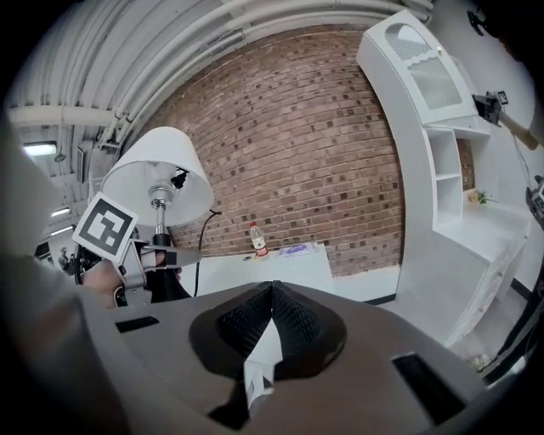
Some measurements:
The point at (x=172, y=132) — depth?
17.3 centimeters.

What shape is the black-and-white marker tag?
The marker tag is square.

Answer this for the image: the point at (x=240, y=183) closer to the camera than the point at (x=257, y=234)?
Nope.

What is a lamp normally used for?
It is normally used to light up a space.

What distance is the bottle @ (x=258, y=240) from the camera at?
66.9 centimeters.

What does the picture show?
A fisheye view from a gripper shows a room with a brick wall, a white cabinet, a lamp held at the left, and a bottle on a white surface.

